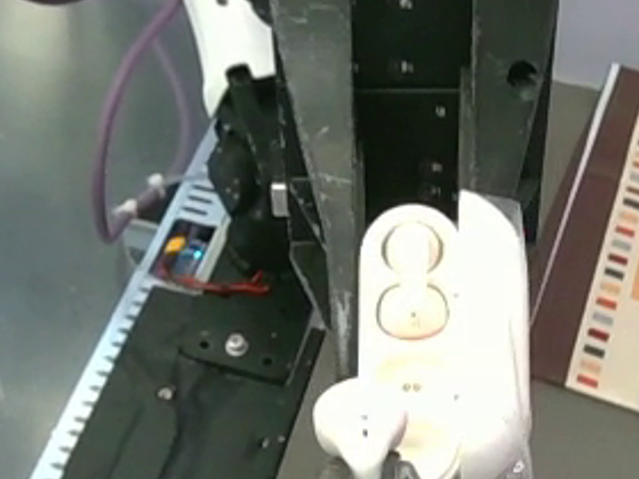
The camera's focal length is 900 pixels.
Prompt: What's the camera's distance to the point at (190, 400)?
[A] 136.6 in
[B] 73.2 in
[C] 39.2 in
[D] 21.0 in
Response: D

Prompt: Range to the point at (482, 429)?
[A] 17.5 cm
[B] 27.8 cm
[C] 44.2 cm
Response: A

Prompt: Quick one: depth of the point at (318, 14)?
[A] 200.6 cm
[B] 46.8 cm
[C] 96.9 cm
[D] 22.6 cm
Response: D

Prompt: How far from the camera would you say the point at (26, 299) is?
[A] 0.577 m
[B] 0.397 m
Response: A

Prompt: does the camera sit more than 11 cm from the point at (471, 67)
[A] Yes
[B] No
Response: A

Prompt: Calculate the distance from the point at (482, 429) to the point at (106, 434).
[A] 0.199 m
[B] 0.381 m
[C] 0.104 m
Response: B

